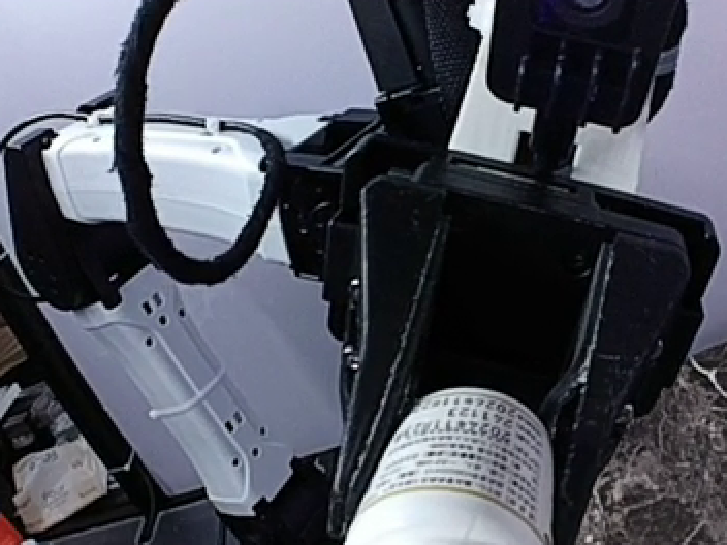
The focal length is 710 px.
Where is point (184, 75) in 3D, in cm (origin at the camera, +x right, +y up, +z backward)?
(-16.6, 18.0, -62.3)

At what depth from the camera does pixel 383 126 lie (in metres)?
0.269

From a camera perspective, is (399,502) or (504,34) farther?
(504,34)

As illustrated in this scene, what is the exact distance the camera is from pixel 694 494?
1.698ft

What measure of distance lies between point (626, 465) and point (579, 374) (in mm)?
511

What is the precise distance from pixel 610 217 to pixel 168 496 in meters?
0.784

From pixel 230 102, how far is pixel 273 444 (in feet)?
1.021

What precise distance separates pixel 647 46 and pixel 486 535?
96 mm

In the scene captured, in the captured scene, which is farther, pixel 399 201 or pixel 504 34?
pixel 399 201

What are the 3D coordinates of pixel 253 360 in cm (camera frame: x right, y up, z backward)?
(-12.0, -9.5, -75.9)

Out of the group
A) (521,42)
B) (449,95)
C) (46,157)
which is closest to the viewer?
(521,42)

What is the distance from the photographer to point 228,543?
71.1 centimetres

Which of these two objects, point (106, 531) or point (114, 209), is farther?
point (106, 531)

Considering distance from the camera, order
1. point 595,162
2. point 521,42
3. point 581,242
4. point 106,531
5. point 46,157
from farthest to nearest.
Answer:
point 106,531
point 46,157
point 595,162
point 581,242
point 521,42

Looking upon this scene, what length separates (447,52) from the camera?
0.750 ft

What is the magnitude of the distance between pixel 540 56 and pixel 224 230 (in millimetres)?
224

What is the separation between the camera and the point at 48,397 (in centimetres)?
118.6

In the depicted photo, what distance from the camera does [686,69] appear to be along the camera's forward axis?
60.4 cm

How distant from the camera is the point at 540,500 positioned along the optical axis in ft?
0.353

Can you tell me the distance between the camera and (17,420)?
1.184 m

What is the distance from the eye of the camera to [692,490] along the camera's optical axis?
52.1 centimetres

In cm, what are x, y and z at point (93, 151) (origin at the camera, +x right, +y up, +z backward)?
(-14.8, 6.5, -36.6)

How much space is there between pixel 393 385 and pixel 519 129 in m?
0.083
